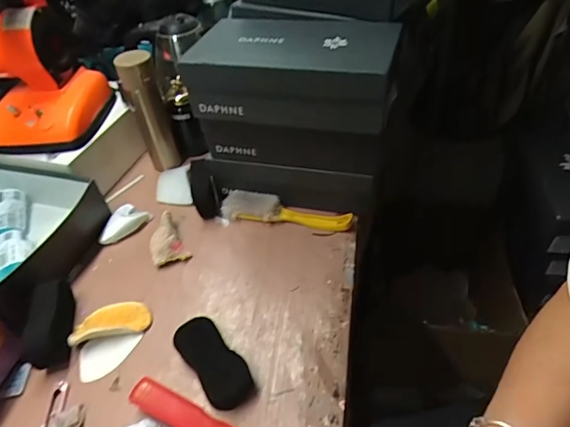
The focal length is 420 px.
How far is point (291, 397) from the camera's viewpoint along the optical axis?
52.5cm

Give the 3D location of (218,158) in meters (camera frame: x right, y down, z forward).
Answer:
(-0.115, -0.096, 0.726)

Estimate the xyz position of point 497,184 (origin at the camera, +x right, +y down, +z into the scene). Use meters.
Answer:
(0.591, -0.080, 1.166)

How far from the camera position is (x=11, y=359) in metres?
0.566

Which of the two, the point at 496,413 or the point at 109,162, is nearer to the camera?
the point at 496,413

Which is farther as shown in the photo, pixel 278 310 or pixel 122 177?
pixel 122 177

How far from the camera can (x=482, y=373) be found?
3.157 ft

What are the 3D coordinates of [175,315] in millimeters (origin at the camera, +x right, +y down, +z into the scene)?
(-165, 153, 630)

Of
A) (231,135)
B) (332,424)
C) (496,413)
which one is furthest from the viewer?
(231,135)

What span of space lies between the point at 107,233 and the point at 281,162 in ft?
1.076

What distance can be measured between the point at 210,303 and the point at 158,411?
17.2cm

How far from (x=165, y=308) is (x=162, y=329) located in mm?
32

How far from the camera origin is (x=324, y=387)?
1.726ft

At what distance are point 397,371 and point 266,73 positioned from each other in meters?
0.789

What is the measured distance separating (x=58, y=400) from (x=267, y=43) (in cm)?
55.1

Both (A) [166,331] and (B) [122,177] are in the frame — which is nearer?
(A) [166,331]

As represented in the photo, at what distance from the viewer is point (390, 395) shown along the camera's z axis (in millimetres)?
1063

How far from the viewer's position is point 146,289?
25.71 inches

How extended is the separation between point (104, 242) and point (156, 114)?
25.6 centimetres

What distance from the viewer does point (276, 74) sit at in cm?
56.2

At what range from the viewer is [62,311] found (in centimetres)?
61.7

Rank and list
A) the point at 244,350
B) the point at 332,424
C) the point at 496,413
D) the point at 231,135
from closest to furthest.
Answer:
1. the point at 496,413
2. the point at 332,424
3. the point at 244,350
4. the point at 231,135

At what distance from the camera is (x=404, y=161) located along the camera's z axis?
1.028 metres
